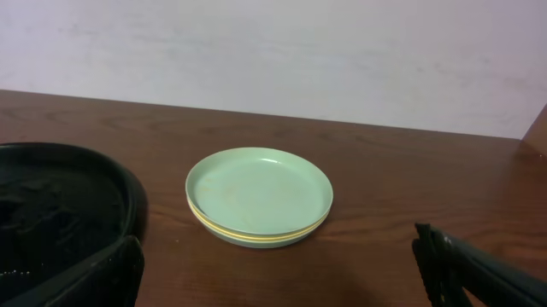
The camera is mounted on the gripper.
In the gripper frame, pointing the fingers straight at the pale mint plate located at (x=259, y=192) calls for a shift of 0.7 inches left and 5.2 inches down.
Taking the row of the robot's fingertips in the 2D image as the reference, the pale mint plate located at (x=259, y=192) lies above it.
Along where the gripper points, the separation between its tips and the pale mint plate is 9.6 inches.
